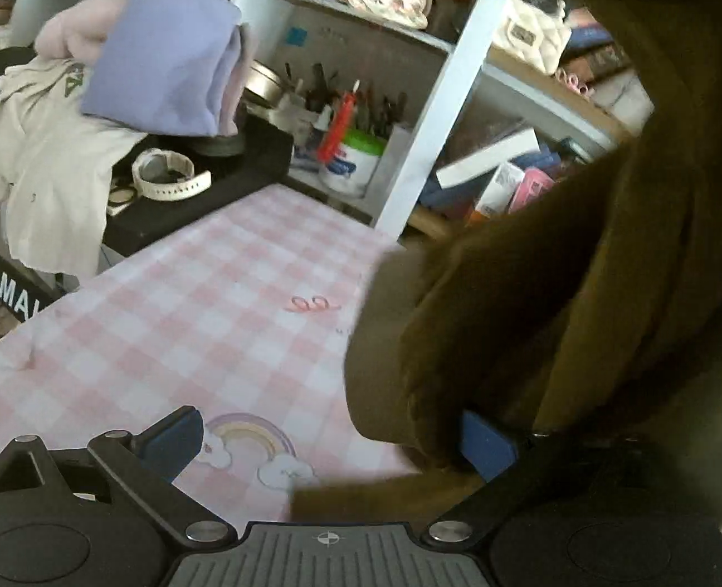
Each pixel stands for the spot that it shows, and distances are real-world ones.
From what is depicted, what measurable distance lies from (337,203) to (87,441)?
0.557m

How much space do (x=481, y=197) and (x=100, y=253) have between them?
511 mm

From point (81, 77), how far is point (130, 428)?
0.465 m

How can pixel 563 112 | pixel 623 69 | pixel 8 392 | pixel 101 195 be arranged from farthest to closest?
pixel 563 112 → pixel 623 69 → pixel 101 195 → pixel 8 392

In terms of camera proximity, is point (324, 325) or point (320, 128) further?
point (320, 128)

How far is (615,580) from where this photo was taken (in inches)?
1.62

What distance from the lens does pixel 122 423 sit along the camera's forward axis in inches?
9.01

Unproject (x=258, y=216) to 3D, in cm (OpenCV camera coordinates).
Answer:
(-13.1, -10.0, 52.0)

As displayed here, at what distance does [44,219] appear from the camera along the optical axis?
1.193 ft

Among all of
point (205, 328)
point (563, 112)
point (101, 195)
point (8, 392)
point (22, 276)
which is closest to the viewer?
point (8, 392)

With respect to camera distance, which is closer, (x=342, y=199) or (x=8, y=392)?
(x=8, y=392)

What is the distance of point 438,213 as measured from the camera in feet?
2.222

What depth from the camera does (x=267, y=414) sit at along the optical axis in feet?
0.948

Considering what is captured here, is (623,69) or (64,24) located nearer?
(64,24)

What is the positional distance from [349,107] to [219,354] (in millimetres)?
434

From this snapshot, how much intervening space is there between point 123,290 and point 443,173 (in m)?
0.426

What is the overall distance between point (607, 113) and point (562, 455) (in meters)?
0.589

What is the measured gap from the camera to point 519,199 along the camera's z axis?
56.6 cm

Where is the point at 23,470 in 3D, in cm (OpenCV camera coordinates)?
(-7.6, 4.0, 6.5)

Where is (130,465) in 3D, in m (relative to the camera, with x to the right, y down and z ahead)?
(-0.048, 0.036, 0.073)

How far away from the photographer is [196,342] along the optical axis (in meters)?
0.314

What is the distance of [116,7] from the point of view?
1.143ft

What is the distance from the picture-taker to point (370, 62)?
30.44 inches
